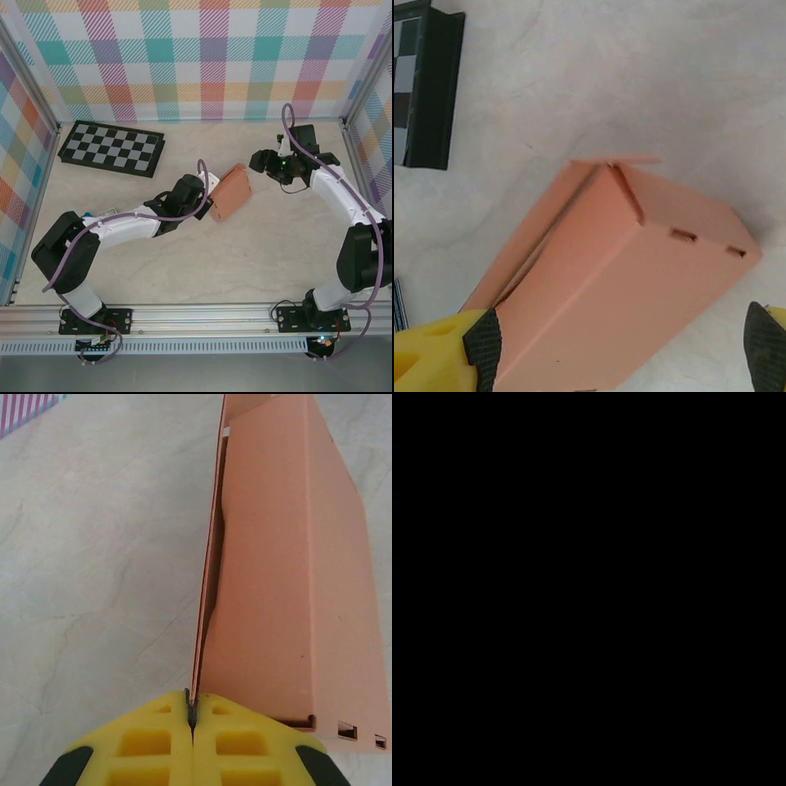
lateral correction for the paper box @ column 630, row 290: right: 0.005 meters
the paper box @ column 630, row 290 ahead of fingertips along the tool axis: 0.071 meters
